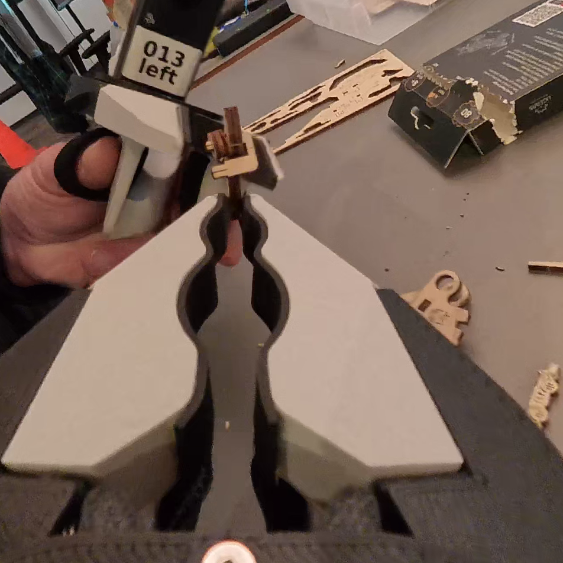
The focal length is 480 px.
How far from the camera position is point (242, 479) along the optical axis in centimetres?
22.4

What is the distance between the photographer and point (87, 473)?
63mm

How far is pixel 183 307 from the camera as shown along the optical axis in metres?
0.09

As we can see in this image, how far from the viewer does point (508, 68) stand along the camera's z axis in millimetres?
301

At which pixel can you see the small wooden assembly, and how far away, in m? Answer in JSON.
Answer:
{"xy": [230, 152], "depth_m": 0.128}

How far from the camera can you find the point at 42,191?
0.774ft

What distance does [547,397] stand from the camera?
0.19m

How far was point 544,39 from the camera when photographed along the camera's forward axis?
0.995 ft

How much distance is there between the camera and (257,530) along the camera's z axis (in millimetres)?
205

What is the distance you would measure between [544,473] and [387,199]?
0.26 meters

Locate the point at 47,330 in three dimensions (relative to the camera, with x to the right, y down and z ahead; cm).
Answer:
(-4.2, 0.8, 8.2)

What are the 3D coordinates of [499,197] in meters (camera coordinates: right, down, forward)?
(0.117, -0.048, 0.272)

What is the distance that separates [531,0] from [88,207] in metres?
0.40
